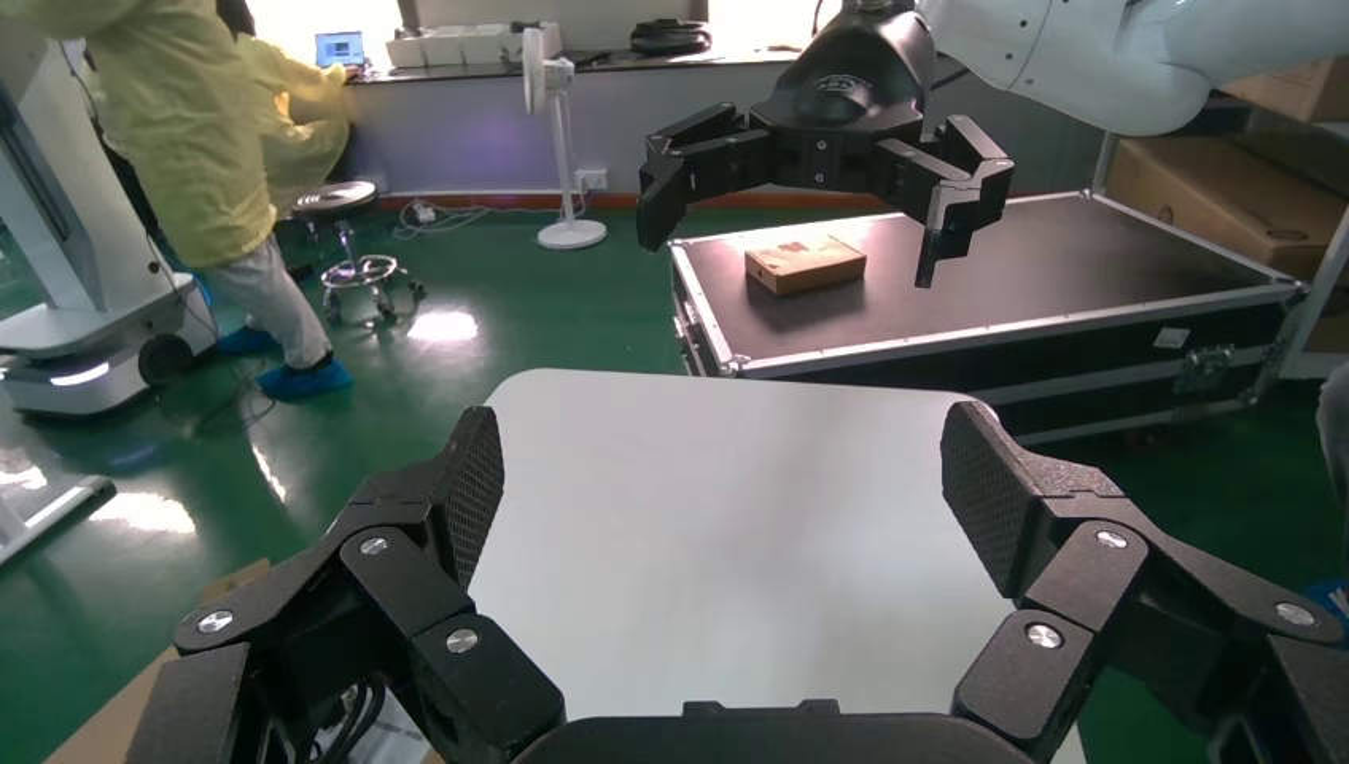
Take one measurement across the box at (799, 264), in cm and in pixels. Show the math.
Real span ≈ 26.3 cm
Edges: (748, 272), (865, 255)
Span in the image = √((865 - 748)² + (272 - 255)²) = 118 px
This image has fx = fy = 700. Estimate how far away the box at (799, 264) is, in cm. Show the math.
Depth = focal length · real span / span in the image = 700 · 26.3 / 118 = 156.0 cm
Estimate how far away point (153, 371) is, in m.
2.201
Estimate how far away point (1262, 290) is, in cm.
142.6
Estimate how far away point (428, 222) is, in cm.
346.7
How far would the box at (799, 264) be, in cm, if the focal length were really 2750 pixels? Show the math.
Depth = focal length · real span / span in the image = 2750 · 26.3 / 118 = 612.9 cm
